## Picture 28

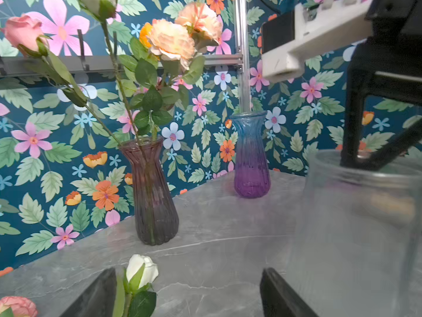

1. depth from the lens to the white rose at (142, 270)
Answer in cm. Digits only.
30.4
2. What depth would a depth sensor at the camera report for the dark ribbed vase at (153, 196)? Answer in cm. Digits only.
40.7
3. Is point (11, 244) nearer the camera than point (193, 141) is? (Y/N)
Y
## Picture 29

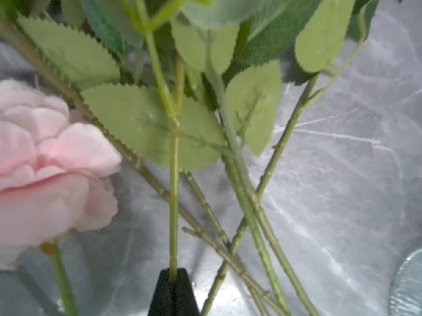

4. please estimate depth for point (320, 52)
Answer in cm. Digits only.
12.0
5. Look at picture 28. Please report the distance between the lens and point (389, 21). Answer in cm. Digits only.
12.1
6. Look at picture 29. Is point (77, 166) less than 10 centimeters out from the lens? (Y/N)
Y
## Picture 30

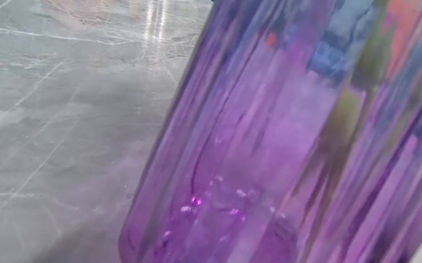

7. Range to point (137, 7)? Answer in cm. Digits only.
32.6
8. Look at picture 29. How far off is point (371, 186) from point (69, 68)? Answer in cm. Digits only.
21.8
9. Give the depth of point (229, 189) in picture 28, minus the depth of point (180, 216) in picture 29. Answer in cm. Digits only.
53.4
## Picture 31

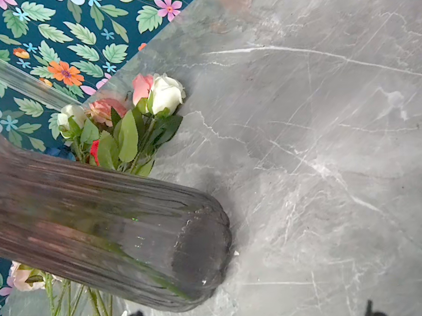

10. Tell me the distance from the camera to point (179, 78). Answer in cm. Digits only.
51.0
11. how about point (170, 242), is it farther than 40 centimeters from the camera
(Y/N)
N
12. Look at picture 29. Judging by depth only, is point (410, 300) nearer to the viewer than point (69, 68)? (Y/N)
N
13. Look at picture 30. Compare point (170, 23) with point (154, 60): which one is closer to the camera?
point (154, 60)
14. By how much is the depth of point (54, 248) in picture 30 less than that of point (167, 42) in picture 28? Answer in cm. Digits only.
11.6
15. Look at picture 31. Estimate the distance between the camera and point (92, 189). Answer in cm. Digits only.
23.8
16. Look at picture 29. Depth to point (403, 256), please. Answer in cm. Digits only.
18.9
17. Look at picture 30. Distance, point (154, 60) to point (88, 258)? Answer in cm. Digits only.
15.2
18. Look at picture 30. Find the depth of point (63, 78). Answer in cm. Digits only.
24.0
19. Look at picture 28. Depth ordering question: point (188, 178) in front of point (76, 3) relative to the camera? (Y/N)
N
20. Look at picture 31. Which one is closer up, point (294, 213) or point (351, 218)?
point (351, 218)
